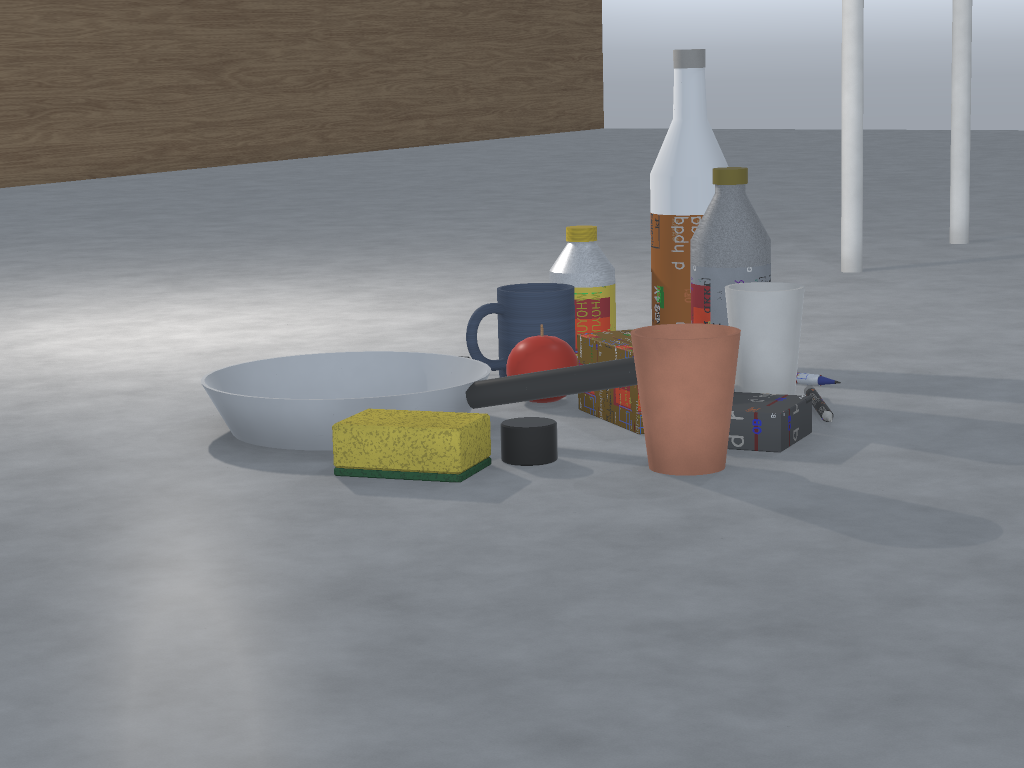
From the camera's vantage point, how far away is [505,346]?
1.824m

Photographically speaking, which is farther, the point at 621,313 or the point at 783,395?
the point at 621,313

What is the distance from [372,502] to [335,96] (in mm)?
4373

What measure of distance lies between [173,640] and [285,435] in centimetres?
50.0

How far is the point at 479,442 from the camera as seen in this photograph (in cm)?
147.5

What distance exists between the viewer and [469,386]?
62.98 inches

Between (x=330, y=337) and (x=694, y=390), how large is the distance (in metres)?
0.812

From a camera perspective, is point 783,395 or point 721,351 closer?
point 721,351

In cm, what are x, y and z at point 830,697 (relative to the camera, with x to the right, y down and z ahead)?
(15.3, 15.1, 96.0)

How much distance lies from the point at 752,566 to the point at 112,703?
0.408m

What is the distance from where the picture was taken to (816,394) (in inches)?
67.00

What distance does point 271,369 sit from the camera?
5.712ft

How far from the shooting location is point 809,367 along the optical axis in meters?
1.899

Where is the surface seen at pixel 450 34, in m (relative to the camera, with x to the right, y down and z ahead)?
(-0.187, -1.065, 6.086)

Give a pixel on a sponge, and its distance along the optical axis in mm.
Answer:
[412,445], 1450 mm

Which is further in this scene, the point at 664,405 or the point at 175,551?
the point at 664,405

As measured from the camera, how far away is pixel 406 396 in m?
1.552

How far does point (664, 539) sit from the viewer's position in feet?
4.157
